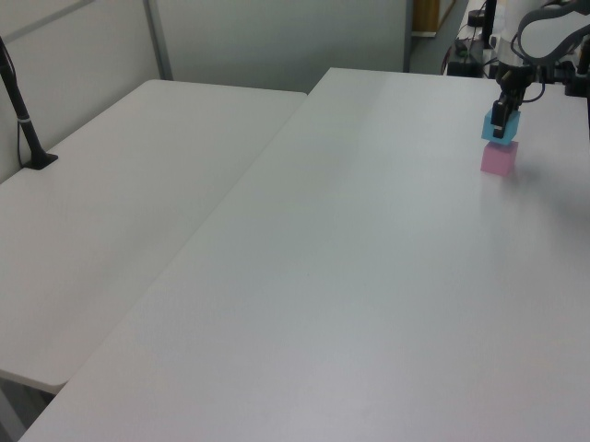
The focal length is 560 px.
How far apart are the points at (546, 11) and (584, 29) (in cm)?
7.7
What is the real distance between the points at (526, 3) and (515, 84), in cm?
17.2
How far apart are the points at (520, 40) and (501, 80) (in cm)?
17.5
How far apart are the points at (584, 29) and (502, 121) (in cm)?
29.3
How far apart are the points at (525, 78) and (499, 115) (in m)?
0.090
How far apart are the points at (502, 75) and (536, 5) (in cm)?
16.2
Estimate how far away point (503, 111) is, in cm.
121.3
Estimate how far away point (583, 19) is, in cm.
95.5
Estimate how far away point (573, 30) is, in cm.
97.3
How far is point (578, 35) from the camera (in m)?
0.973
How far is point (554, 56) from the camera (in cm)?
101.8
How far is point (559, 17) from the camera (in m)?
0.980
